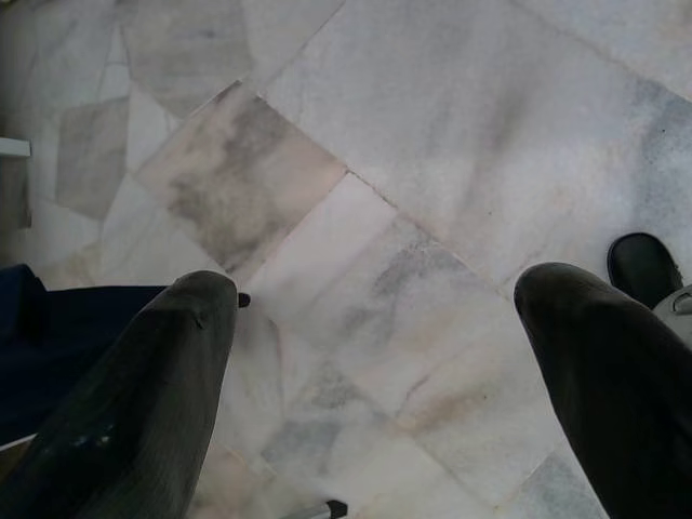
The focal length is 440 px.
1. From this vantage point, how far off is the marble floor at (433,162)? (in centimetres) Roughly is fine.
It's 64 centimetres away.
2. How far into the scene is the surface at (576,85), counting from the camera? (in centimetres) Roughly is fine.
The depth is 57 centimetres.
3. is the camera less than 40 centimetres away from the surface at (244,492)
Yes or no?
No
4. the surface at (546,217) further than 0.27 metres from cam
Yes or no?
Yes
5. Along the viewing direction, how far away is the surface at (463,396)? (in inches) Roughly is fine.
About 25 inches.
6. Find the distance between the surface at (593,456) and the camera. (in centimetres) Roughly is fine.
Maybe 8 centimetres.
